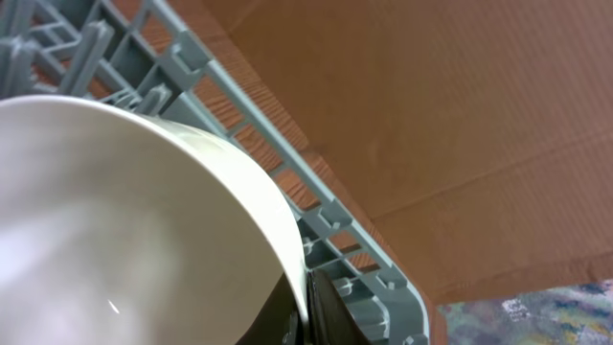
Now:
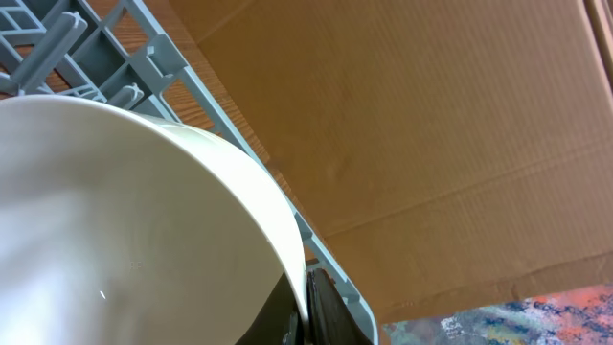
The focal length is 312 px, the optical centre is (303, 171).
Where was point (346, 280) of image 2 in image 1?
[391, 265]
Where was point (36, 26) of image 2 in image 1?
[74, 39]
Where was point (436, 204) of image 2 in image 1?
[491, 180]
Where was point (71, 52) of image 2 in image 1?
[108, 59]
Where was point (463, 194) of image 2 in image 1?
[522, 166]
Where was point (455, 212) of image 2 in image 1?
[514, 187]
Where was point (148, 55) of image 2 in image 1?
[175, 53]
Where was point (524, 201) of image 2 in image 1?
[601, 171]
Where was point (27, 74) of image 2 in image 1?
[70, 84]
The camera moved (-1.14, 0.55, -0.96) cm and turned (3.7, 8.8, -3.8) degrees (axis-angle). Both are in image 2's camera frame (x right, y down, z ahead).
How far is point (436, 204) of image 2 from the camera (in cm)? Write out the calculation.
Match in image 1: (491, 180)
Lens distortion: small
Corrected for the turn = (491, 180) rotated by (-3.7, -8.8, 3.8) degrees = (430, 209)
Shift in x = 430 − 436 = -6 px, too small to triangulate
Depth by eye ≈ 46.6 cm
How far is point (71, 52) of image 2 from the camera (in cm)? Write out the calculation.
Match in image 1: (108, 59)
Lens distortion: small
Corrected for the turn = (108, 59) rotated by (-3.7, -8.8, 3.8) degrees = (48, 54)
Shift in x = 48 − 71 = -23 px
Pixels from centre = 48 − 303 = -255 px
Depth = (focal length × move right − pixels from centre × move ahead) / shift = (312 × (-1.14) − (-255) × (-0.96)) / (-23) = (-355.68 − 244.8) / (-23) = -600.48 / (-23) = 26.1 cm
